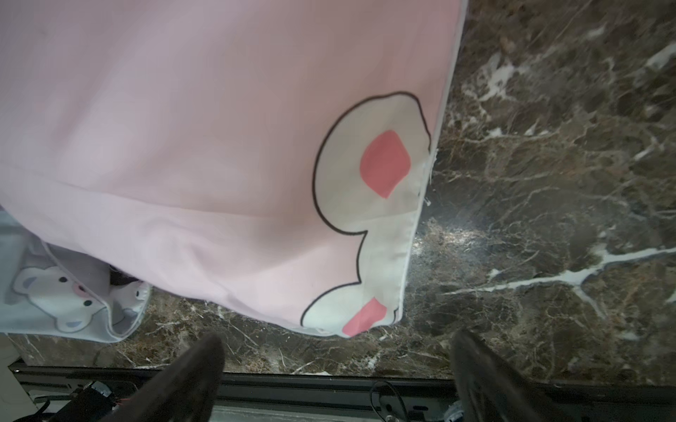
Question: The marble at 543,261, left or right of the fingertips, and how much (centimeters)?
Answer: 17.3 right

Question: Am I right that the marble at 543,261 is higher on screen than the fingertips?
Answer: yes

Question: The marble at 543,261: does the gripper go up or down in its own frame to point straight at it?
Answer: down

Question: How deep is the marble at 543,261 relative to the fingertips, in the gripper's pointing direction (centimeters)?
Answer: 9.8

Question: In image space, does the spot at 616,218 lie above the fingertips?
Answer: yes

